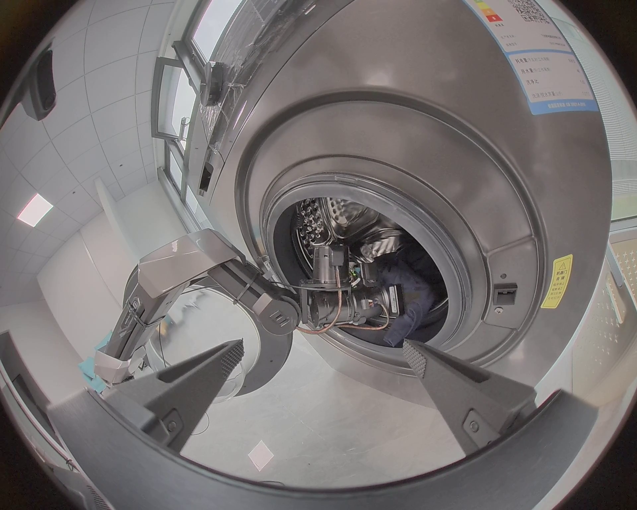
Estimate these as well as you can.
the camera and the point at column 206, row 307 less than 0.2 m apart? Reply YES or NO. NO
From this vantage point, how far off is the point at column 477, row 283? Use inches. 4.6 in
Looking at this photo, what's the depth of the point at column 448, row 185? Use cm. 9.6 cm
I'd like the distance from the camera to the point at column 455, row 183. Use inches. 3.6 in
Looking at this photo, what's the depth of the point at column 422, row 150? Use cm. 9.3 cm
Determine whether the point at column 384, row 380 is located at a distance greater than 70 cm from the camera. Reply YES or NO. NO
